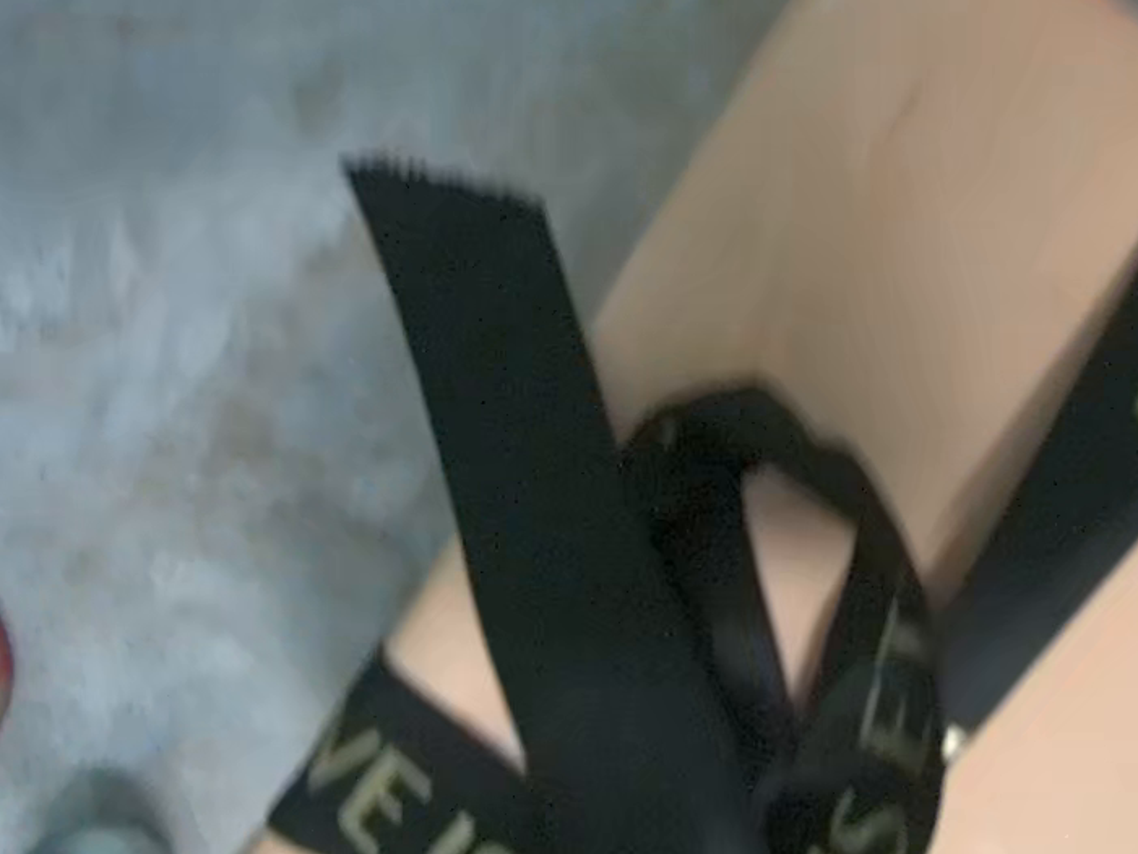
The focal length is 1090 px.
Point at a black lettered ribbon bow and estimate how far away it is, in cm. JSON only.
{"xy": [734, 823], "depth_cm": 12.9}
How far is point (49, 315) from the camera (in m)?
0.21
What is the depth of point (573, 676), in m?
0.14
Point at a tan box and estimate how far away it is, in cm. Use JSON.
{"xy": [919, 202], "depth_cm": 15.1}
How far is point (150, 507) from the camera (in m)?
0.21
